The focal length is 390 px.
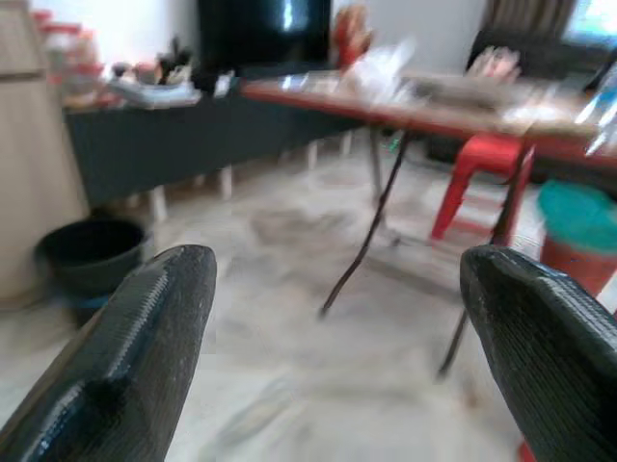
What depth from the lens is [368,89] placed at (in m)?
0.865

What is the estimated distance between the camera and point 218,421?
931 millimetres

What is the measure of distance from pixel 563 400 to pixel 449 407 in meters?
1.045

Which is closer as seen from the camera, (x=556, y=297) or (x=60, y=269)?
(x=556, y=297)

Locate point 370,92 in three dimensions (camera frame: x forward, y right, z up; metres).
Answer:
(0.847, 0.131, 0.300)

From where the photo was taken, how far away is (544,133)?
2.139 feet

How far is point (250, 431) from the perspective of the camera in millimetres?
908

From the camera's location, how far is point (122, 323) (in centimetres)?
6.0

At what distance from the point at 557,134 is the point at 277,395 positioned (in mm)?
840

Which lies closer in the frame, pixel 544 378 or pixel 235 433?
pixel 544 378

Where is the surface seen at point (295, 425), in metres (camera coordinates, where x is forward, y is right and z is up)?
(0.923, -0.035, -0.462)

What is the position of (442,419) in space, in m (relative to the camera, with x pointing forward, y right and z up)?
(0.943, 0.321, -0.457)

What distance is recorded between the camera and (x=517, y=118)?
70.2cm

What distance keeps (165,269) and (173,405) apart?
0.027 metres

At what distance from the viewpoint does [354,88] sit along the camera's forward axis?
0.882m

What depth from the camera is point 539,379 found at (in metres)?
0.071

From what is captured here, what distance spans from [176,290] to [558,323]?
0.224 feet

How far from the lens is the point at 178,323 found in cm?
7.4

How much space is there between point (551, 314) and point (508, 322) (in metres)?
0.012

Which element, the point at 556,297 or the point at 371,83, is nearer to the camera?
the point at 556,297
